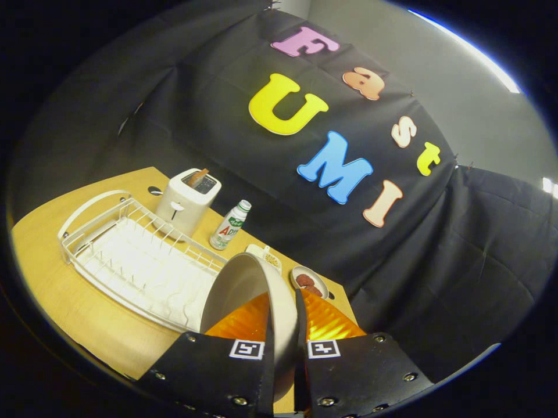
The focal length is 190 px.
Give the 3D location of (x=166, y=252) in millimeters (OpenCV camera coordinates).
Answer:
(-287, 123, 411)

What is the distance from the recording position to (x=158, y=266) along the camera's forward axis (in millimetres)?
359

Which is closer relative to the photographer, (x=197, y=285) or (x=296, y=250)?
(x=197, y=285)

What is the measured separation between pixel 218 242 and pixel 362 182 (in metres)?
0.767

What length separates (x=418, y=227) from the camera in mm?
992

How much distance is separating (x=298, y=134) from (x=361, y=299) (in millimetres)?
1166

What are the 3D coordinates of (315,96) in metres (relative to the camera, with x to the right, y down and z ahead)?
(0.159, -0.594, 0.718)

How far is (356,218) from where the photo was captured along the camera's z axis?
3.182 ft

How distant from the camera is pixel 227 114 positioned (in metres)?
0.678

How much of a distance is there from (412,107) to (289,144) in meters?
0.863

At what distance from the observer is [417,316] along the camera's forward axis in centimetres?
61.1

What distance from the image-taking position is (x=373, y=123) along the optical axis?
809 mm

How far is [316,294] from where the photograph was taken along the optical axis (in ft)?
2.091

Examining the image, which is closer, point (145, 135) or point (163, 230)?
point (163, 230)

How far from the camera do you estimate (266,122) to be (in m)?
0.730

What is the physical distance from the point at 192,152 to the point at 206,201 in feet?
1.352

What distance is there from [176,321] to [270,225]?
691mm

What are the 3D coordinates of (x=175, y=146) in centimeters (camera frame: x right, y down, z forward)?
(-44.4, -31.0, 68.5)

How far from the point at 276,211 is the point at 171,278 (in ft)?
2.009

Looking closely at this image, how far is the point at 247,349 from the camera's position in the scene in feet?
0.195

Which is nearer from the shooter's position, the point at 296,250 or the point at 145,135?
the point at 145,135

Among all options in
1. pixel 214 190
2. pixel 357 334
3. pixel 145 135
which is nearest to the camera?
pixel 357 334

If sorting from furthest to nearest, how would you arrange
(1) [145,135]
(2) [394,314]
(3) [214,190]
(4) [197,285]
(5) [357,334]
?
(2) [394,314]
(1) [145,135]
(3) [214,190]
(4) [197,285]
(5) [357,334]
